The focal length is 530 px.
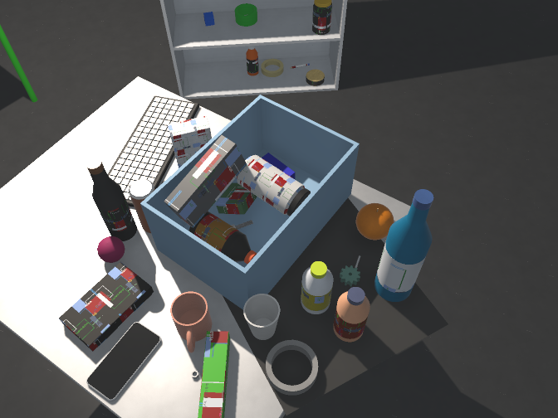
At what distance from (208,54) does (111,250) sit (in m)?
1.639

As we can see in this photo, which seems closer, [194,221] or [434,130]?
[194,221]

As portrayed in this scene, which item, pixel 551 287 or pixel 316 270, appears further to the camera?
pixel 551 287

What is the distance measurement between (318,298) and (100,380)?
435mm

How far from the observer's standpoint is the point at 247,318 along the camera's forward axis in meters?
0.989

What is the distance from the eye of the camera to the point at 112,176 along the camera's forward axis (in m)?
1.250

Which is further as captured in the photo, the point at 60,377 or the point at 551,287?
the point at 551,287

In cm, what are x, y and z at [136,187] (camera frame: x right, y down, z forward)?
(-29.5, -4.5, 107.9)

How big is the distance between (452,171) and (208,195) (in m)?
1.365

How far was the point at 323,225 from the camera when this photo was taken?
1169 millimetres

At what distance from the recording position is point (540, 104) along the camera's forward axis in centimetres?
235.7

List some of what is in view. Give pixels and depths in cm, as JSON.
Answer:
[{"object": "cup", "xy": [261, 315], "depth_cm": 103.8}, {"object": "bottle", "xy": [351, 314], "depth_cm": 93.4}, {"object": "box", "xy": [106, 306], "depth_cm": 103.5}, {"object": "gear", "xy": [349, 275], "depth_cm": 108.7}]

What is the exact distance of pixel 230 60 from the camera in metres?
2.538

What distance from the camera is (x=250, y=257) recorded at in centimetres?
107.2

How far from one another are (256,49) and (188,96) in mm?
407

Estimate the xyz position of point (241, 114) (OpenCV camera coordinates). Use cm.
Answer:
(-8.3, -20.6, 114.9)

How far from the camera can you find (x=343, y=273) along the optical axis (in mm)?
1090

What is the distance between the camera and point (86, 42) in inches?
104.96
